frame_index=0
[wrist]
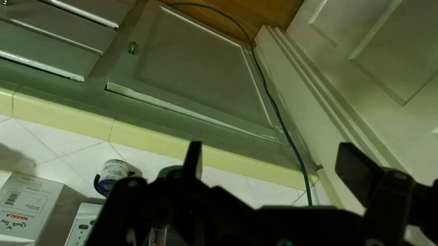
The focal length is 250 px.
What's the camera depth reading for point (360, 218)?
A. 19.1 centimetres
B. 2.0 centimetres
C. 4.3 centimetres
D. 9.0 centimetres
D. 9.0 centimetres
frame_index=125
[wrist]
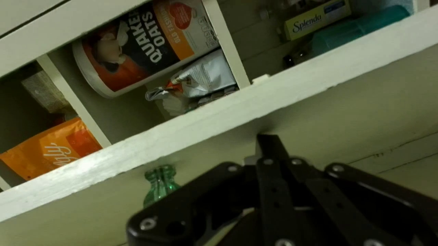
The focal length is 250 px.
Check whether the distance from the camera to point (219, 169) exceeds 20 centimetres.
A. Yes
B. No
B. No
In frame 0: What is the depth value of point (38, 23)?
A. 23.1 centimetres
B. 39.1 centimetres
B. 39.1 centimetres
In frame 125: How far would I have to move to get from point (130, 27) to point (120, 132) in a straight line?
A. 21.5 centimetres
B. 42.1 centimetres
A. 21.5 centimetres
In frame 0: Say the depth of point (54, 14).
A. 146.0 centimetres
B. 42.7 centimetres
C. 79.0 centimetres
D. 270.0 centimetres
B. 42.7 centimetres
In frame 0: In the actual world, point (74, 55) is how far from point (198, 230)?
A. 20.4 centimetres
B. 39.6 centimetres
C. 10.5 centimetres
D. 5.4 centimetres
B. 39.6 centimetres
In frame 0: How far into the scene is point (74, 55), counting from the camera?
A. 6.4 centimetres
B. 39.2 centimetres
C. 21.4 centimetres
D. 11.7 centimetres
B. 39.2 centimetres
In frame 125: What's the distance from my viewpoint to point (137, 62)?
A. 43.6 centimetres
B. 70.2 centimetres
A. 43.6 centimetres
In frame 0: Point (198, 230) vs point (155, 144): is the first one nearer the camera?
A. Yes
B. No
A. Yes
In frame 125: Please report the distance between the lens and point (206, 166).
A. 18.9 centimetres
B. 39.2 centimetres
A. 18.9 centimetres
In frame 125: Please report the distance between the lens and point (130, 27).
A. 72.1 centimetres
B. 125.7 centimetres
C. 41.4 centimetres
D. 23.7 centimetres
C. 41.4 centimetres
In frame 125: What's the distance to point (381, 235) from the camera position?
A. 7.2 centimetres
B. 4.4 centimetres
A. 7.2 centimetres
